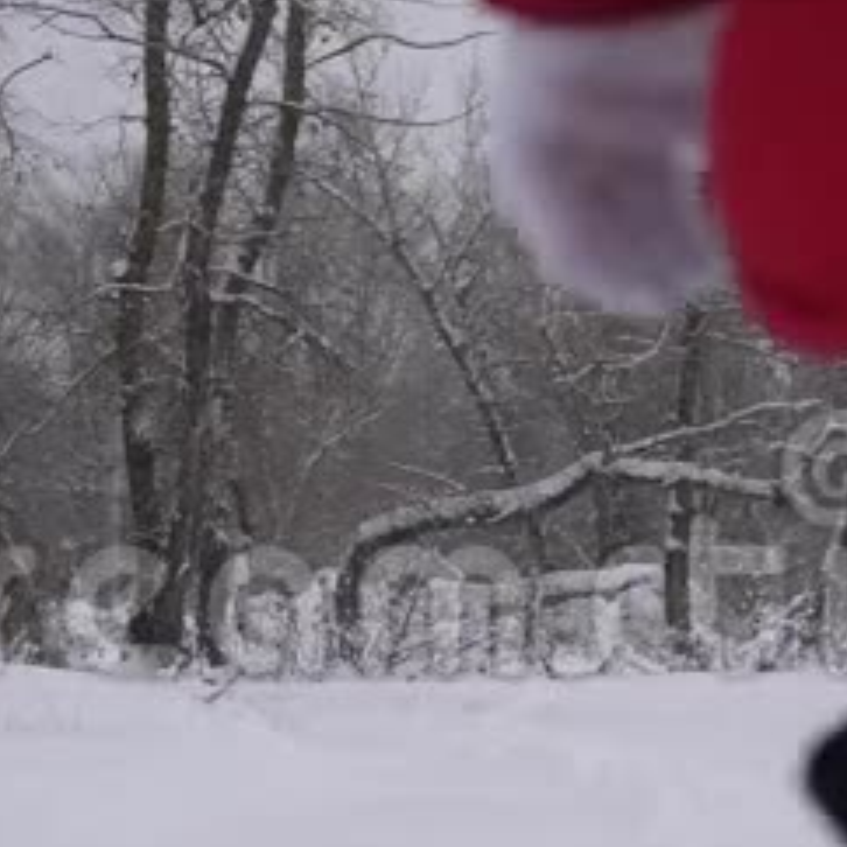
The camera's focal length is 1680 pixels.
How far does the white glove lie from the point of view of this shot, in inches? A rough figure will do.
40
what's the real distance point (813, 201) to the white glove at (610, 155)
Report lengths in inches. A rough figure will do.
5
Can you tell if point (607, 257) is more than 30 inches away from the camera? Reply YES or NO.
YES
Guess how far point (775, 33) is from the lens. Report lengths in inches. A rough figure will do.
37
Point (803, 148) is how far from the camera, in inches? A rough figure will do.
37
How far from the camera would you say point (813, 201) is, in inches? A rough figure will do.
37
